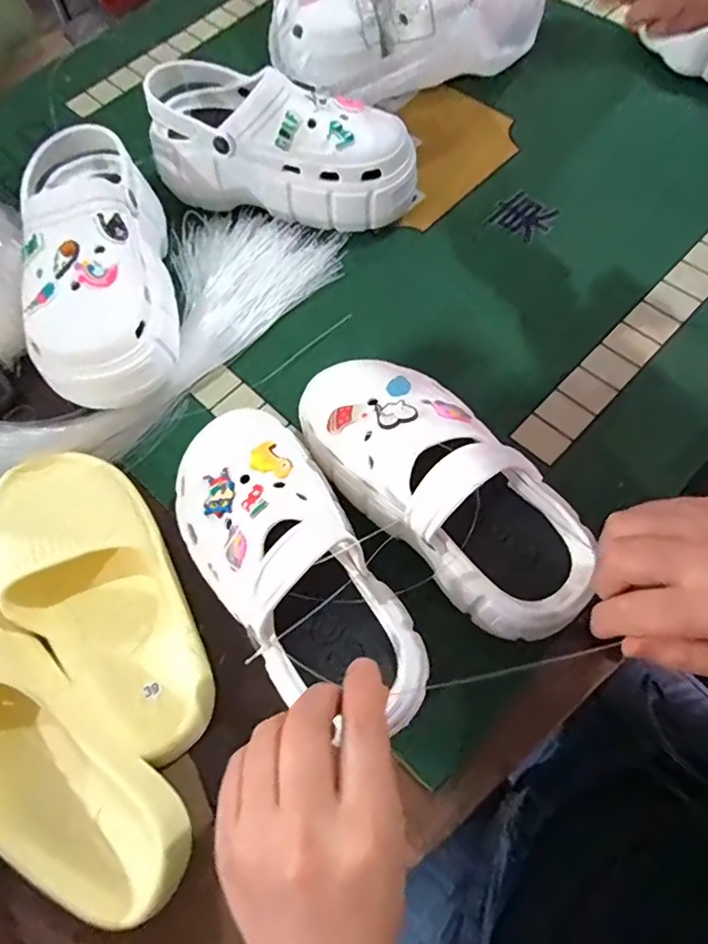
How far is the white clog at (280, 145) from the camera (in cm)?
52.8
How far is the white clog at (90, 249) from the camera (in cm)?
47.1
